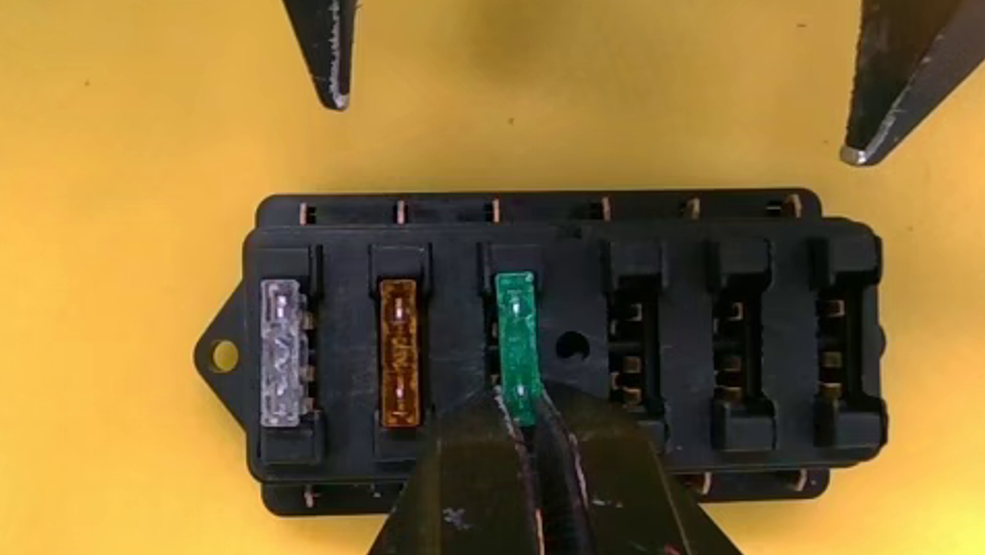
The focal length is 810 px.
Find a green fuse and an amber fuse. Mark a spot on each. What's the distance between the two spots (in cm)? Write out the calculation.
Green fuse: pixel (512, 344), depth ≈ 11.2 cm
Amber fuse: pixel (402, 353), depth ≈ 11.3 cm
Gap across the image ≈ 1.5 cm
Depth gap = 11.3 - 11.2 = 0.1 cm
Total distance = sqrt(gap across the image^2 + depth gap^2) = sqrt(1.5^2 + 0.1^2) = 1.5 cm
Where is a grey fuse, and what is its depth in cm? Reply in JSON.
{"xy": [280, 353], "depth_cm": 11.1}
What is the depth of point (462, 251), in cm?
11.7
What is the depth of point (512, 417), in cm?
9.6
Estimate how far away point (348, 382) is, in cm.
11.5
